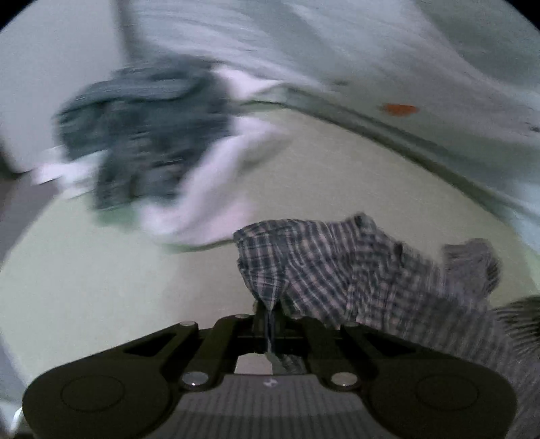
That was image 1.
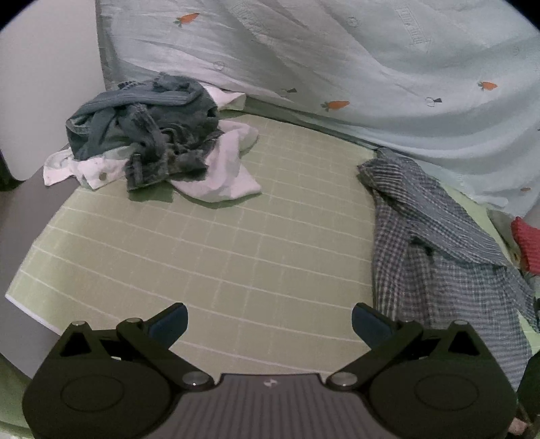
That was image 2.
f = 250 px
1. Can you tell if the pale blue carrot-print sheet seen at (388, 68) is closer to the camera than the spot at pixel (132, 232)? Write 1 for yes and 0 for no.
0
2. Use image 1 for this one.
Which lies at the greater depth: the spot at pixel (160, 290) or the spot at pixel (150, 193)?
The spot at pixel (150, 193).
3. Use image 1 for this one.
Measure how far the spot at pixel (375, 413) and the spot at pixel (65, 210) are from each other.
46.0 centimetres.
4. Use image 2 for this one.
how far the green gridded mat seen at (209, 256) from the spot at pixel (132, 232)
12.8 centimetres.
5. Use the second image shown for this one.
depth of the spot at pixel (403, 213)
45.0 centimetres.
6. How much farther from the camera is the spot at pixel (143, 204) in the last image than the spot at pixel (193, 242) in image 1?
7.2 centimetres.
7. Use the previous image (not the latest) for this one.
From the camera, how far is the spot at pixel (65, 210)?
31.3 centimetres.
